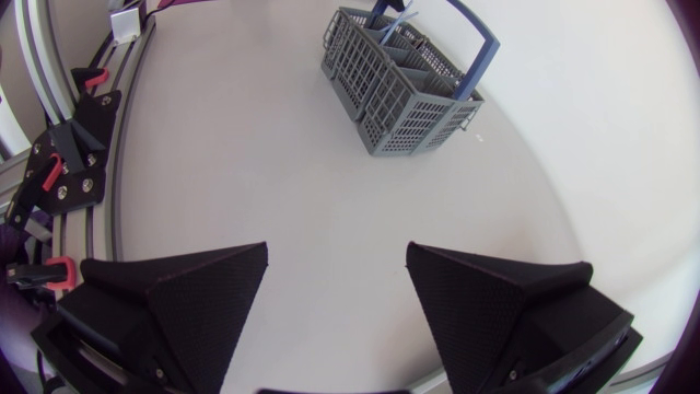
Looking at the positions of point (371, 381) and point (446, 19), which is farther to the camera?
point (446, 19)

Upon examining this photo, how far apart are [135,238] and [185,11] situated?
552mm

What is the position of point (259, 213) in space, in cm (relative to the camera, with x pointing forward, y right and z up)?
(24.0, -8.1, -3.0)

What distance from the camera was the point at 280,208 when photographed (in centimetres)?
25.0

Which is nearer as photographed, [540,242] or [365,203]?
[365,203]

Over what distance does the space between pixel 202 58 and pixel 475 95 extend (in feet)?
1.414

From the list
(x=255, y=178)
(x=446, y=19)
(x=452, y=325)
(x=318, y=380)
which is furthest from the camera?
(x=446, y=19)

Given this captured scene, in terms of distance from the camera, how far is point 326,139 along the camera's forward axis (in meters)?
0.318

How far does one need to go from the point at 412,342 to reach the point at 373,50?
0.331 metres

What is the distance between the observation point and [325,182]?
284 millimetres

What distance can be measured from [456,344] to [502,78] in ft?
2.643

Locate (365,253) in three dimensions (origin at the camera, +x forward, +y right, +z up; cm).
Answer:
(25.5, 2.7, -7.3)

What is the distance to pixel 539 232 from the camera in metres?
0.390

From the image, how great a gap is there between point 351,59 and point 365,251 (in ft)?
0.804

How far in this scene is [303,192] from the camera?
0.882 ft

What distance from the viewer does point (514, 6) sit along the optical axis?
46.0 cm

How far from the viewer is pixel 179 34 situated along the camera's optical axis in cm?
35.2

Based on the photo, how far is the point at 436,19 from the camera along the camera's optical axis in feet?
2.414

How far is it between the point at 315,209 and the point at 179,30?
0.470 m

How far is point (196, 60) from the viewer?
32.4 centimetres

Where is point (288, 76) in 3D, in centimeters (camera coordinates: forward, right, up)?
(36.5, -8.3, 17.3)

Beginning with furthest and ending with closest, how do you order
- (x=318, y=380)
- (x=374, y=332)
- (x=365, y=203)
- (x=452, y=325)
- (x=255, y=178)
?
(x=365, y=203) > (x=255, y=178) > (x=374, y=332) > (x=318, y=380) > (x=452, y=325)

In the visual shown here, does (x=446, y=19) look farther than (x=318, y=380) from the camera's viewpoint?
Yes
